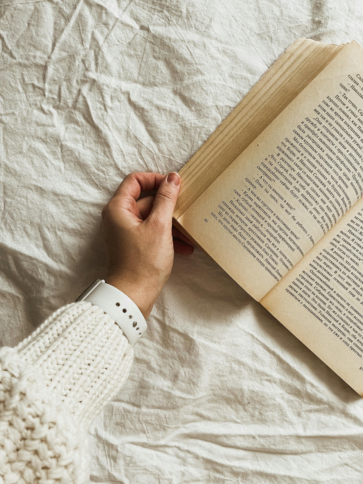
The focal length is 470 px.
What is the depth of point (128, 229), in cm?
39.8
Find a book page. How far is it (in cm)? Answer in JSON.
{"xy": [252, 115], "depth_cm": 41.0}
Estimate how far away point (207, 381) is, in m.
0.435
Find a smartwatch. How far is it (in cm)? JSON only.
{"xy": [116, 309], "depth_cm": 37.9}
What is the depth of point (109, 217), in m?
0.405
